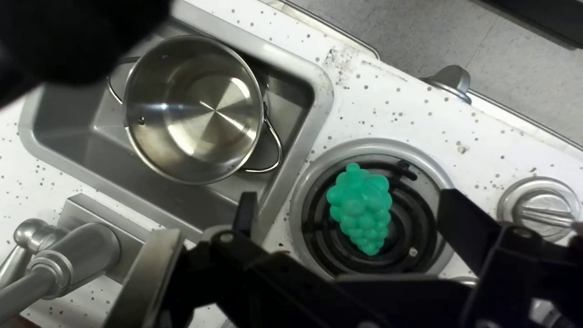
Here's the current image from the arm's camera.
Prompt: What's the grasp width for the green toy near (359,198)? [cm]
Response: To fit around the green toy near (359,198), the fingers should spread 4.6 centimetres.

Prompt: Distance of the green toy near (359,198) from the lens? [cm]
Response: In this image, the depth of the green toy near (359,198) is roughly 21.9 centimetres.

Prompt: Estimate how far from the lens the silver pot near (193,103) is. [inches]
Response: The depth of the silver pot near (193,103) is 13.8 inches.

